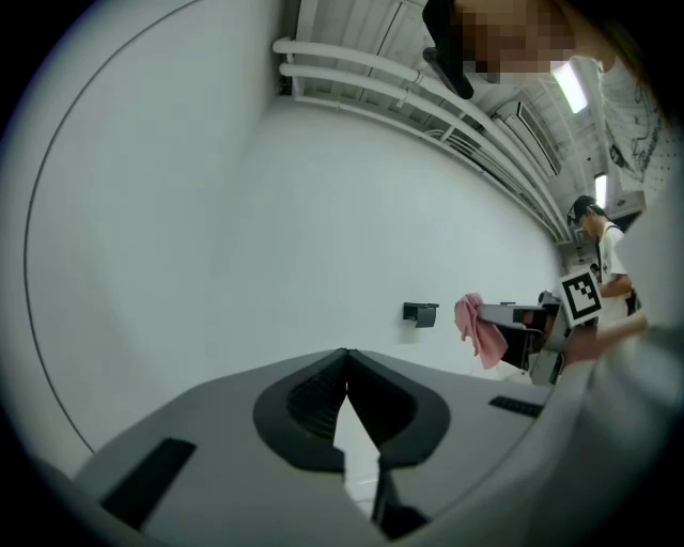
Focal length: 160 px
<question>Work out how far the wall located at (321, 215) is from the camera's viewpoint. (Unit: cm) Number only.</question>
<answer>83.7</answer>
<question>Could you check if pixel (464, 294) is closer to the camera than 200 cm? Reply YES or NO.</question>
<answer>YES</answer>
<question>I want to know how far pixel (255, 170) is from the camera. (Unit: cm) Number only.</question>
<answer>78.7</answer>
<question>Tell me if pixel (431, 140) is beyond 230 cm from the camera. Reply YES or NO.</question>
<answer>NO</answer>
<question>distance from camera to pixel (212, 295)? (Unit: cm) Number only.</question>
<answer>65.7</answer>
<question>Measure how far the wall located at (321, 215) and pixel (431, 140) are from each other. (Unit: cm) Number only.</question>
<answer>135.0</answer>
